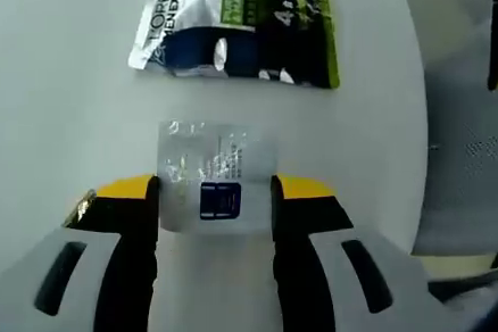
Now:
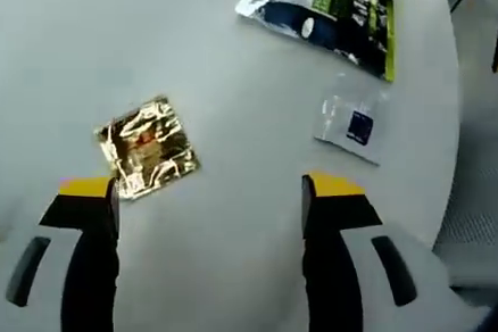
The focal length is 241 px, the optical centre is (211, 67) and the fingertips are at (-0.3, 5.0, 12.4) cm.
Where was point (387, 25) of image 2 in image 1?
[321, 10]
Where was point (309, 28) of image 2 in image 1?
[223, 55]
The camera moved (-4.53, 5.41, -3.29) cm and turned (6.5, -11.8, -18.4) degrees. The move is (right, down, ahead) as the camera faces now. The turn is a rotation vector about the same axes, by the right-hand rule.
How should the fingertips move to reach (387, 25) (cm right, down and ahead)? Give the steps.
Same point in image 1: (321, 10)
Lens distortion: too large to triangulate
Depth by eye ≈ 20.0 cm
Right of the camera ≈ 18.4 cm
Down from the camera ≈ -4.4 cm
Offset = (right, down, depth) - fingertips = (18.4, -4.4, 20.0) - (-0.3, 5.0, 12.4) = (18.7, -9.4, 7.6) cm
Between the fingers? no
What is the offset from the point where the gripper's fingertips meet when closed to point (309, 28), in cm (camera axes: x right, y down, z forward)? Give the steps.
Same point in image 1: (223, 55)
Lens distortion: small
Without the rotation = (223, 55) rotated by (-6.5, 11.8, 18.4) degrees = (272, 95)
Disparity in y = 95 - 28 = 67 px
Pixels from centre = 95 - 67 = 28 px
Depth = (focal length · move down - pixels from centre · move ahead) / disparity = (241 · 5.41 - 28 · (-3.29)) / 67 = (1303.81 - (-92.12)) / 67 = 1395.93 / 67 = 20.8 cm
Right of the camera ≈ 9.1 cm
Down from the camera ≈ -3.6 cm
Offset = (right, down, depth) - fingertips = (9.1, -3.6, 20.8) - (-0.3, 5.0, 12.4) = (9.4, -8.6, 8.4) cm
Between the fingers? no
